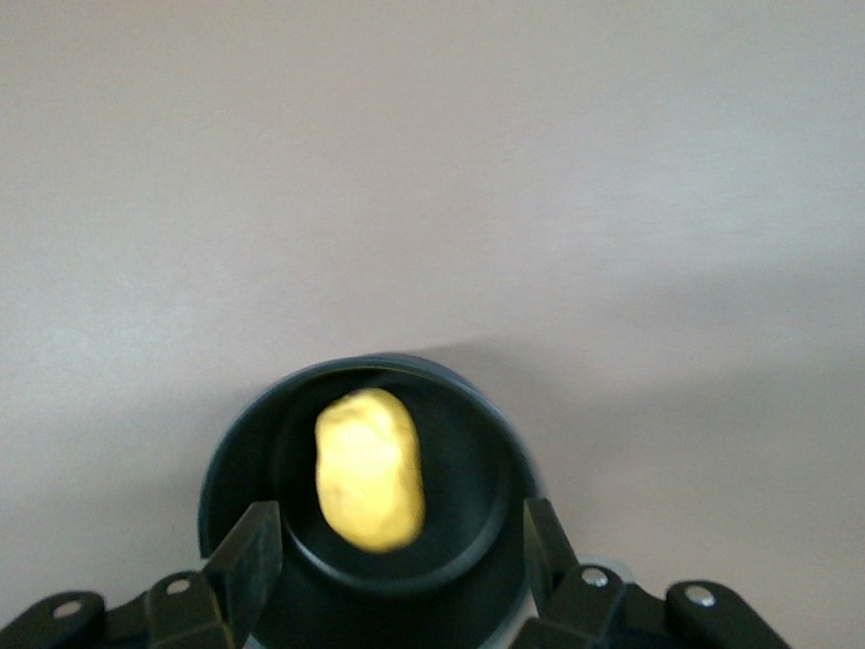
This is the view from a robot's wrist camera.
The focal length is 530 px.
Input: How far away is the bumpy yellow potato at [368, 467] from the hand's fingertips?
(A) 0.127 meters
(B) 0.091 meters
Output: A
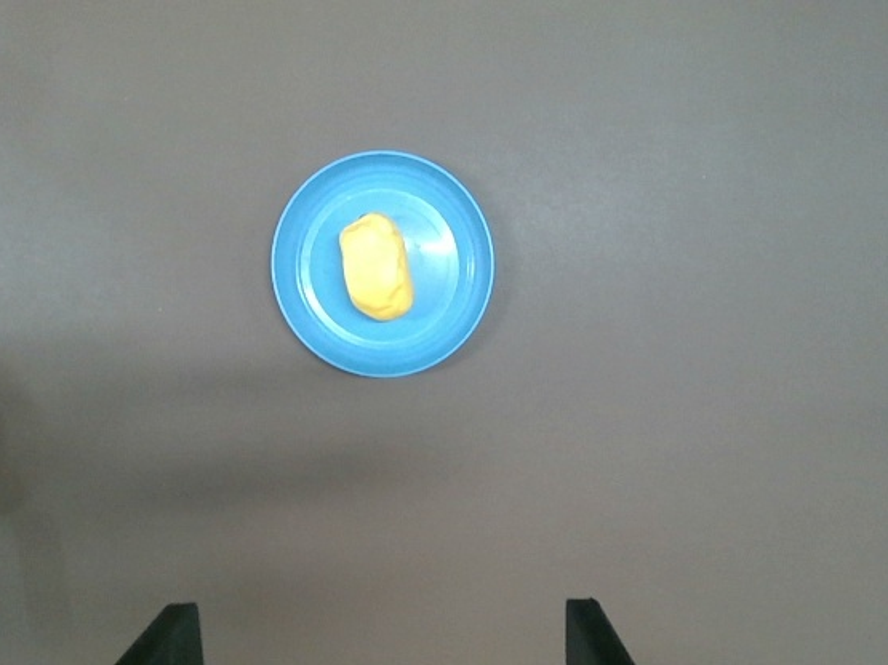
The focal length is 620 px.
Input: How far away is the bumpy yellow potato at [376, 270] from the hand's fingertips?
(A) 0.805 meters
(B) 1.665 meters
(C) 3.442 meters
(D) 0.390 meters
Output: D
